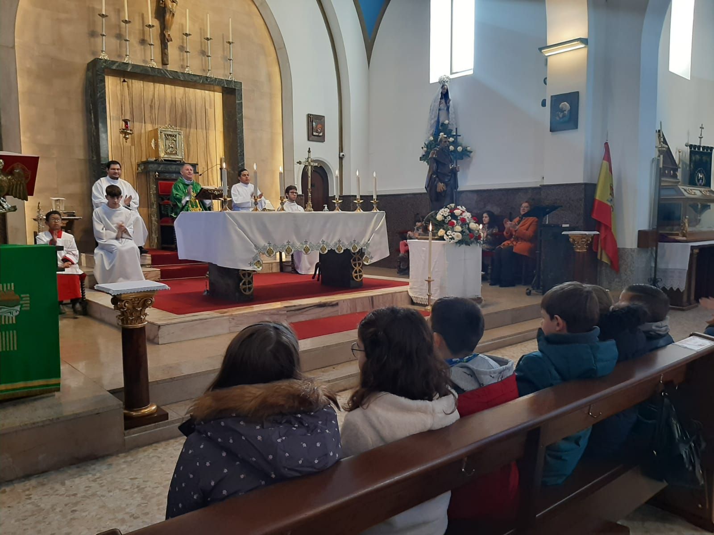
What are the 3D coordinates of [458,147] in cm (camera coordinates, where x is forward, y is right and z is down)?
(923, 172, -204)

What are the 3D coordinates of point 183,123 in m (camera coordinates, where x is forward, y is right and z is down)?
(9.16, -2.93, -2.43)

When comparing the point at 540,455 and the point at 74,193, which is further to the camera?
the point at 74,193

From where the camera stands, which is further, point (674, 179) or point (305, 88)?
point (305, 88)

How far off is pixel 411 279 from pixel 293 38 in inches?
239

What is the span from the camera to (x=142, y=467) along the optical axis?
2873mm

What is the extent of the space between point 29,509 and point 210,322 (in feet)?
8.02

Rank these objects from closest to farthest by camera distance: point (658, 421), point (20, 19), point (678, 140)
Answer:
point (658, 421)
point (20, 19)
point (678, 140)

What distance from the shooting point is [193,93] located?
9.23 metres

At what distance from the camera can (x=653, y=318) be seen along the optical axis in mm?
2570

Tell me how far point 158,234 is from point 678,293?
7700mm

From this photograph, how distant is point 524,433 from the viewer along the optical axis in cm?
162

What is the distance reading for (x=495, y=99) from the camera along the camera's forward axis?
29.1 feet

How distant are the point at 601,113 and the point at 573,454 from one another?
687 cm

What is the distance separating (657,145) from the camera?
25.6ft

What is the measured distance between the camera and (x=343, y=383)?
4199 millimetres

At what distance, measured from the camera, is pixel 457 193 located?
937 cm

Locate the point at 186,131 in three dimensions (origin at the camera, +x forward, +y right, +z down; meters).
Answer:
(9.21, -2.89, -2.31)

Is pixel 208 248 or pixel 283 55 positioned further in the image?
pixel 283 55

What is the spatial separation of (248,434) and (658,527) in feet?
6.83

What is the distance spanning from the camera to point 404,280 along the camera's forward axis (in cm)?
732

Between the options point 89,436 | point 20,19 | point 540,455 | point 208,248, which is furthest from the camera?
point 20,19

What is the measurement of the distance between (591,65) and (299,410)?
770cm
